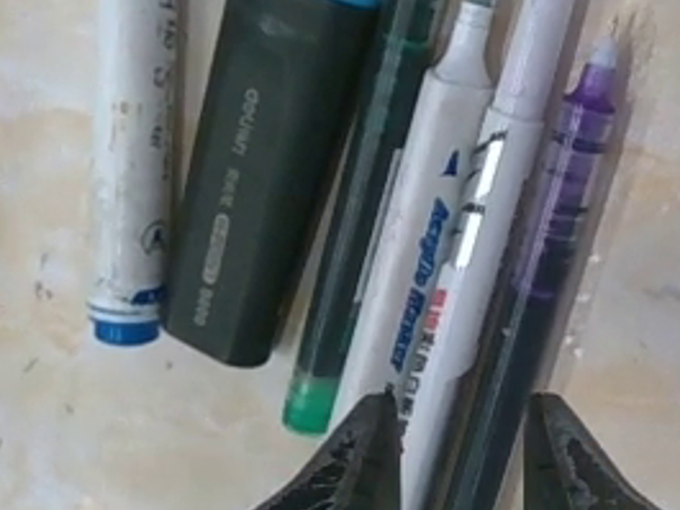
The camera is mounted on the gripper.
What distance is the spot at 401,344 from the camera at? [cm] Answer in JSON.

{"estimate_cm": 19.9}

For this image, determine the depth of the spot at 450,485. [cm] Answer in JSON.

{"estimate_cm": 20.1}

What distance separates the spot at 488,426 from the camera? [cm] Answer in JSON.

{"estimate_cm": 19.5}

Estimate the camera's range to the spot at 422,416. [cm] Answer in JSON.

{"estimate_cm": 19.9}

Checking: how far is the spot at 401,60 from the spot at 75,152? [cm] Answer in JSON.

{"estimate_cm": 8.1}

